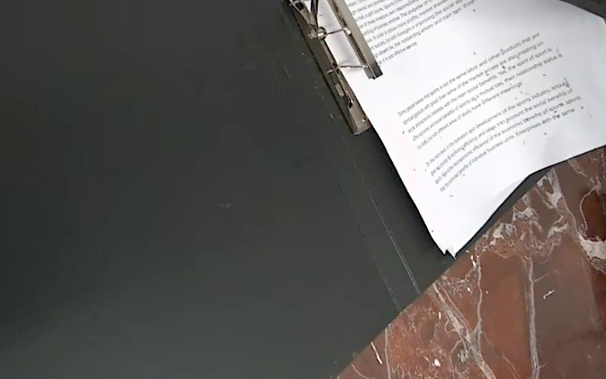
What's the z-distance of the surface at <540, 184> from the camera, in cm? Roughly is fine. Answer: Roughly 46 centimeters
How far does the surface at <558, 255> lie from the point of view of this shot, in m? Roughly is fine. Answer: Roughly 0.45 meters
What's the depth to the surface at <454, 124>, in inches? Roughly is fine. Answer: Roughly 16 inches
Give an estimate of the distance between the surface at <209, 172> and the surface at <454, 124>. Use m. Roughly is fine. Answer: Roughly 0.21 meters
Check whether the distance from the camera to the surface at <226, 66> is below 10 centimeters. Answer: No
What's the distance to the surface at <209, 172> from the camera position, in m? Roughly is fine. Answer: Roughly 0.28 meters
